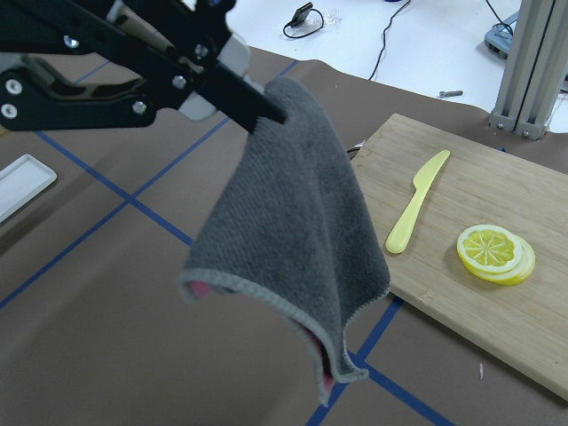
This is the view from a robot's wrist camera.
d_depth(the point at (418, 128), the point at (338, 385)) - 18.1 centimeters
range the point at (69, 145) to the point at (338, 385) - 61.6 centimeters
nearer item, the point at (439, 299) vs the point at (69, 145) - The point at (439, 299)
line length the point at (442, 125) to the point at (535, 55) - 14.5 centimeters
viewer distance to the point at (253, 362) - 41.7 centimeters
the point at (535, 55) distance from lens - 46.1 centimeters
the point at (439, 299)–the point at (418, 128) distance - 26.1 centimeters
